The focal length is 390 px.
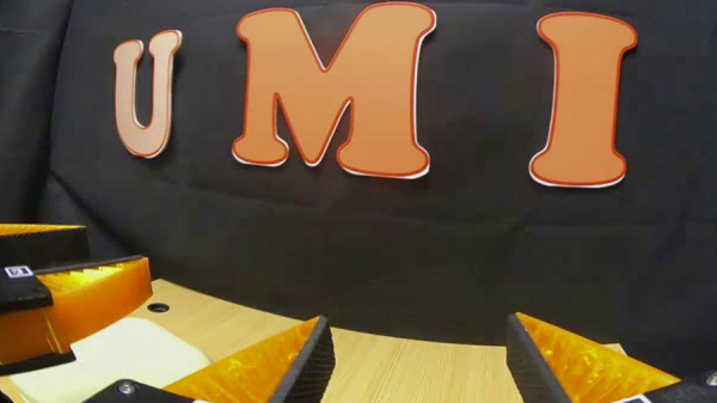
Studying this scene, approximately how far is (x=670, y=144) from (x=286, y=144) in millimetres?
633

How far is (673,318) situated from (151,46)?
1230 millimetres

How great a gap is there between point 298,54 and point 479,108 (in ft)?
1.023

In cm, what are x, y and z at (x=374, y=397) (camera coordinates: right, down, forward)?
(1.3, 35.2, 52.9)

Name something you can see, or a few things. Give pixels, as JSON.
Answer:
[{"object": "suitcase", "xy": [111, 358]}]

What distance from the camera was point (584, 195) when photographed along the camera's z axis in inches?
19.86

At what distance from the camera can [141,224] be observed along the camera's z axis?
2.714ft

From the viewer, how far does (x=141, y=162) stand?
76.8 centimetres

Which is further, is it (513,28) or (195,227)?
(195,227)

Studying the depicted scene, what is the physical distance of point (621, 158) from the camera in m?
0.470

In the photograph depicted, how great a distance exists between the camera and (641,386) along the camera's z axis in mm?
75

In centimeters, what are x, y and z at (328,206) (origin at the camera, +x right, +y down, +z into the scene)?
(-5.2, 1.0, 64.2)

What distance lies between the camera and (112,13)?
0.729 m

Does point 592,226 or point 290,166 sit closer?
point 592,226

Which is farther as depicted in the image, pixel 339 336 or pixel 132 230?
pixel 132 230

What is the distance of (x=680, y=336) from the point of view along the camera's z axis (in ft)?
1.641

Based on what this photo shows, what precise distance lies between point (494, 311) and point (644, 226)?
0.995 feet

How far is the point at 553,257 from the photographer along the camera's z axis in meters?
0.548
